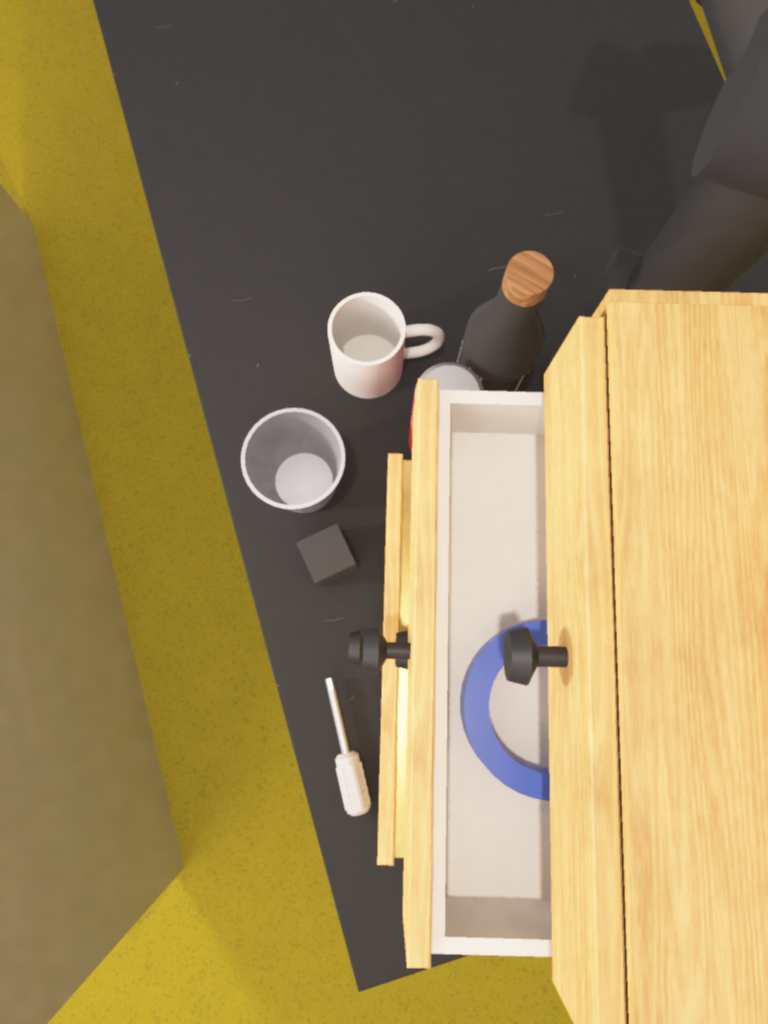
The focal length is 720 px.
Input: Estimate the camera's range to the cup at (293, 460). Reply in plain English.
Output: The distance between the lens and the cup at (293, 460) is 66.7 centimetres.
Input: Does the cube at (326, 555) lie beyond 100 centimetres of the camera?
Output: no
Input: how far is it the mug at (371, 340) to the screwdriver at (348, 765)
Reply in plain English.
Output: Between the mug at (371, 340) and the screwdriver at (348, 765), the distance is 38.7 centimetres.
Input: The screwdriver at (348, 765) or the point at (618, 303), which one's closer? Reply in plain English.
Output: Weighing the point at (618, 303) against the screwdriver at (348, 765) for camera distance, the nearer is the point at (618, 303).
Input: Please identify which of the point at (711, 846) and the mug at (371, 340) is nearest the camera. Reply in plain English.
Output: Depth-wise, of the point at (711, 846) and the mug at (371, 340), the nearer is the point at (711, 846).
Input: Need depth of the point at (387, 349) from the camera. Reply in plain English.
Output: The point at (387, 349) appears at a camera distance of 68.7 centimetres.
